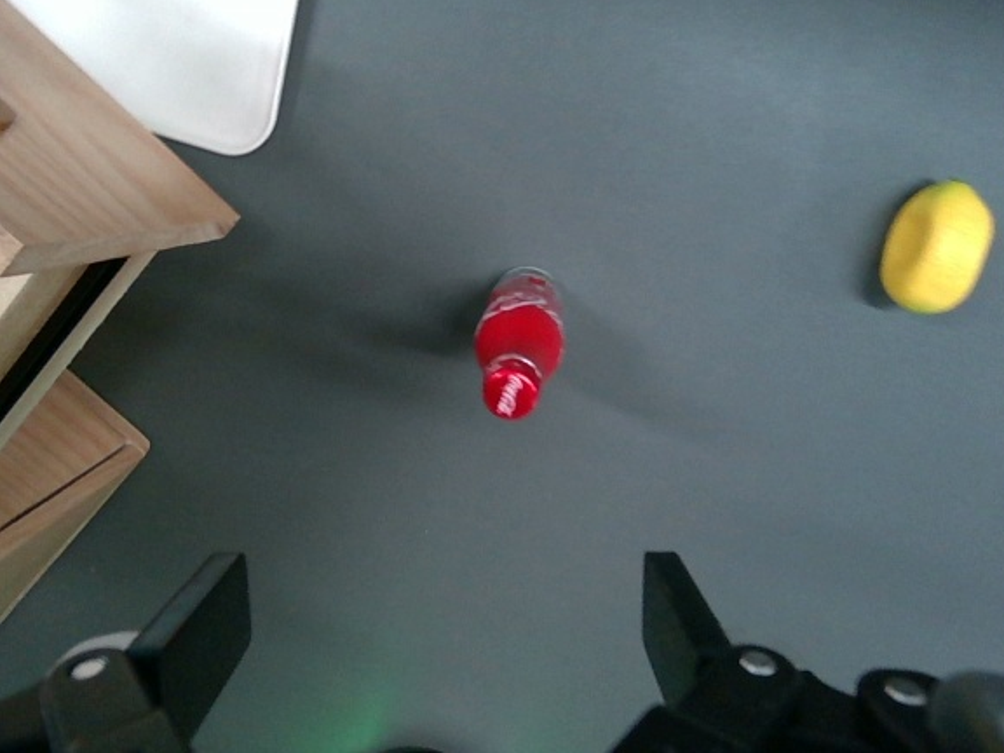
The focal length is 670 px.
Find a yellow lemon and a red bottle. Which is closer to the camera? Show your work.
Yellow lemon: at (938, 237), depth: about 41.0 cm
Red bottle: at (520, 333), depth: about 36.9 cm
Comparison: 36.9 < 41.0
Answer: red bottle
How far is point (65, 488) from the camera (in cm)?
48.2
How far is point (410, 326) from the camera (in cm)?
51.9
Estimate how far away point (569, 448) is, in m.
0.534
